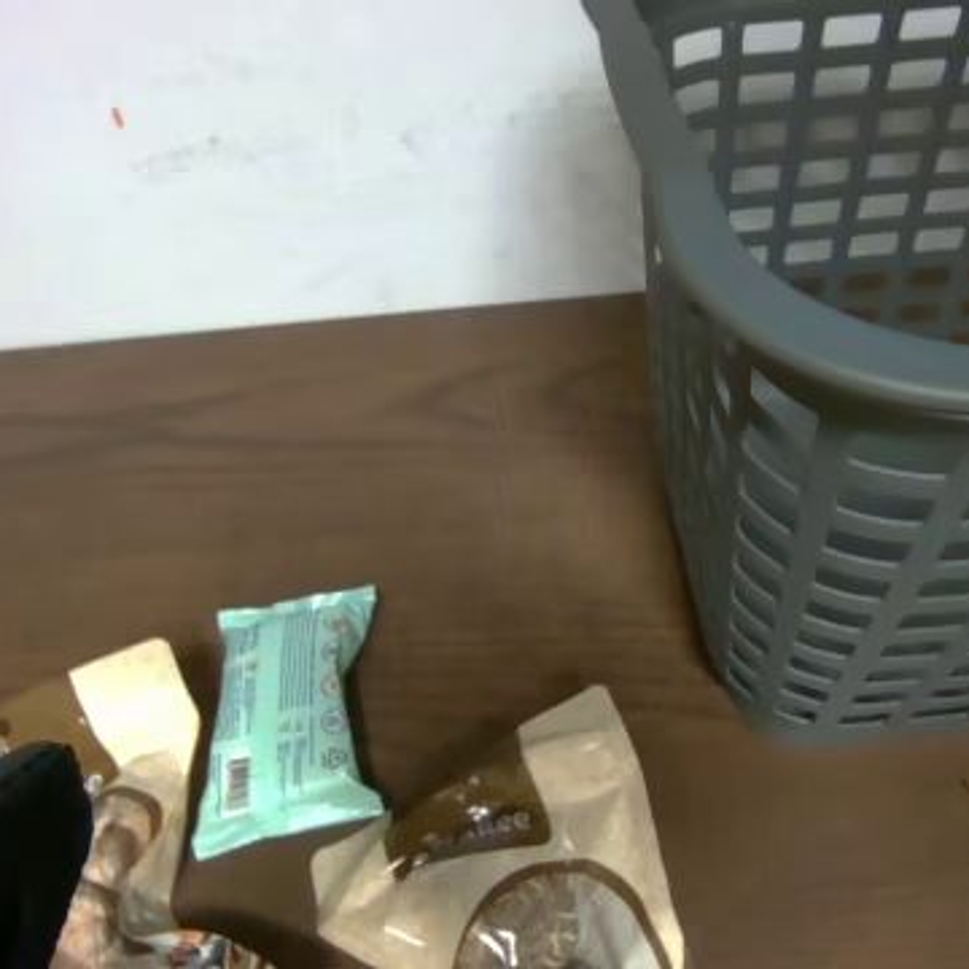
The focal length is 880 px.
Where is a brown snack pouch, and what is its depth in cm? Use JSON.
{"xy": [507, 876], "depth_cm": 34.4}
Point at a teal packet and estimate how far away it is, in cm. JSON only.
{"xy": [286, 790], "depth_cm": 39.0}
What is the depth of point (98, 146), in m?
0.554
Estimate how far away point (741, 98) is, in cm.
42.6
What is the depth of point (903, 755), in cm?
41.1
